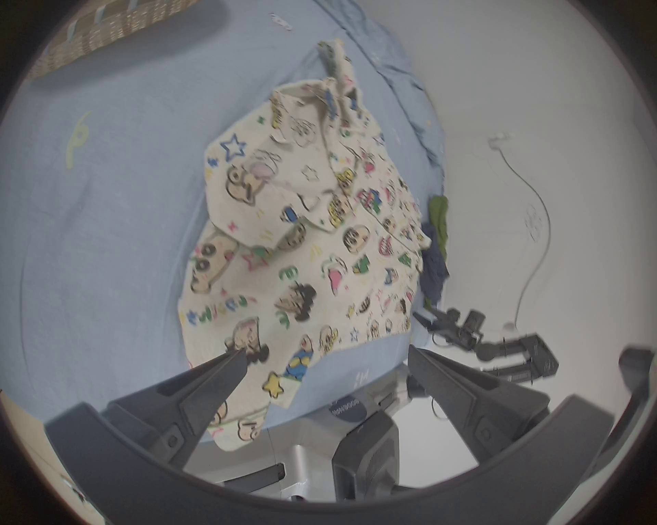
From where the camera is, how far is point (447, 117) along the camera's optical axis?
3.756 feet

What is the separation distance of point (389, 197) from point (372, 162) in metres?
0.093

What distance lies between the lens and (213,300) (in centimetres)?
13.1

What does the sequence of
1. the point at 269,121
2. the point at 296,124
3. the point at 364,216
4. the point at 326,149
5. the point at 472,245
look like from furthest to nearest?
the point at 472,245 → the point at 364,216 → the point at 326,149 → the point at 296,124 → the point at 269,121

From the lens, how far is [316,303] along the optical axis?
0.722ft

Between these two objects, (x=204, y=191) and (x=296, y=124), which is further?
(x=296, y=124)

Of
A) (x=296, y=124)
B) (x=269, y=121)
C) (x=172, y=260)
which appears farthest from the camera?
(x=296, y=124)

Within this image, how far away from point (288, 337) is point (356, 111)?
13.59 inches

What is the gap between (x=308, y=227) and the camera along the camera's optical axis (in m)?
0.207

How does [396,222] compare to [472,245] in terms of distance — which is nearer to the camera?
[396,222]

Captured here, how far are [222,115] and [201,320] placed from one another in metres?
0.195

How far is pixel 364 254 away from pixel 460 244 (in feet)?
3.000

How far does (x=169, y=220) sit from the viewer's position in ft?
0.366

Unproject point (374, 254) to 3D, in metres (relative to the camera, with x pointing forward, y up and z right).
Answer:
(0.329, 0.015, 0.088)

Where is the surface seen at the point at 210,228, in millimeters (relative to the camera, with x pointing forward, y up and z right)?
(134, 29, -101)

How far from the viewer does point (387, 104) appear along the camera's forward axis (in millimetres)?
399

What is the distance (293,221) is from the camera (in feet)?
0.621

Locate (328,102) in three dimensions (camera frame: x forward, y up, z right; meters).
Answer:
(0.174, 0.199, 0.001)

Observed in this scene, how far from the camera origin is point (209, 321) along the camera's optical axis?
131 mm

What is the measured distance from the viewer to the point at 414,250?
47.9cm

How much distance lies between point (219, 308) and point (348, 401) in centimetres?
29.6

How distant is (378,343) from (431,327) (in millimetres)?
224

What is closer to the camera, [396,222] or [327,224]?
[327,224]
